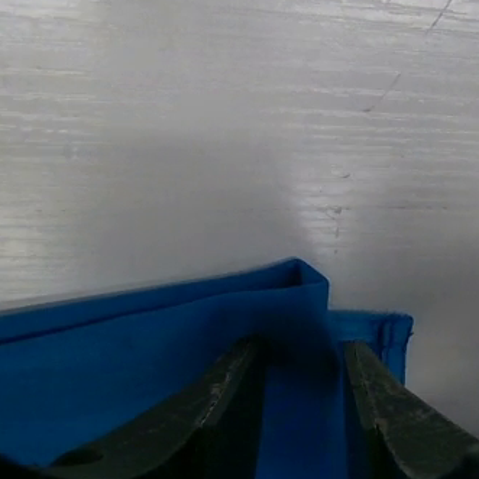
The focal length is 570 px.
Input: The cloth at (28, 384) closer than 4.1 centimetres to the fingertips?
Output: no
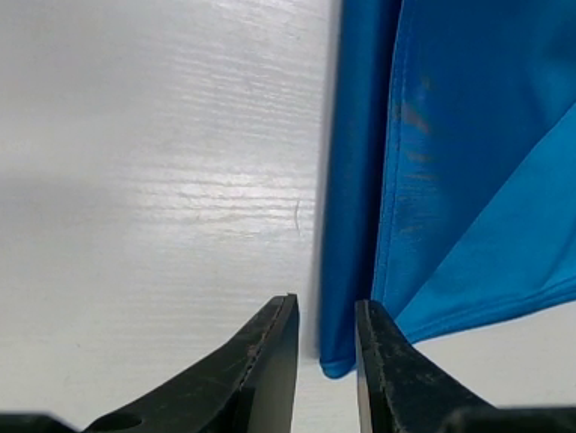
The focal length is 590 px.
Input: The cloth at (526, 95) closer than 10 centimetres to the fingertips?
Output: no
